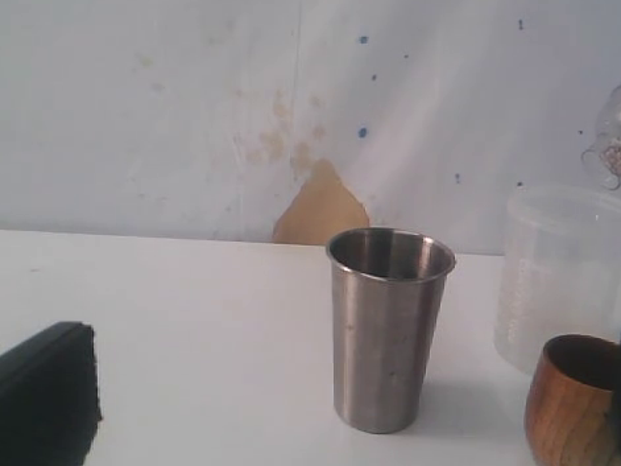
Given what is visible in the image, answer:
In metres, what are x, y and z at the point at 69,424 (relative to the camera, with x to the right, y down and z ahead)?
(-0.039, 0.031, 0.113)

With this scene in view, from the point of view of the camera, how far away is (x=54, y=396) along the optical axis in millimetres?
107

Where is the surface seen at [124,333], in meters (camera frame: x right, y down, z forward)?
(-0.155, 0.083, 0.565)

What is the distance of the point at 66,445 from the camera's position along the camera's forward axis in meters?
0.113

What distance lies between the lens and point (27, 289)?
24.85 inches

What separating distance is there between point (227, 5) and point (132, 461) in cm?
45.0

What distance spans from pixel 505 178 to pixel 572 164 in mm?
77

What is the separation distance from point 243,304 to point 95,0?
0.348m

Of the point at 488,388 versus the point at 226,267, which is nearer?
the point at 488,388

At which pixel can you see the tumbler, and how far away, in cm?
(388, 335), 41.8 cm

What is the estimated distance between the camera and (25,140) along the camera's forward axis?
2.397ft

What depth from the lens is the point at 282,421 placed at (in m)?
0.466

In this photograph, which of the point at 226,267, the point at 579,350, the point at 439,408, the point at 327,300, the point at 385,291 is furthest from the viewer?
the point at 226,267

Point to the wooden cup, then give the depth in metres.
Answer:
(572,415), 0.390 metres

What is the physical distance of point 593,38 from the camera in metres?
0.671

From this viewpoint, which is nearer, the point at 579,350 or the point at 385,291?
the point at 385,291

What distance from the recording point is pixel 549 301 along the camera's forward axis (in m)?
0.505

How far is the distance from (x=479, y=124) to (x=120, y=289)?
1.359 ft

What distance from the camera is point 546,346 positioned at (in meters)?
0.423
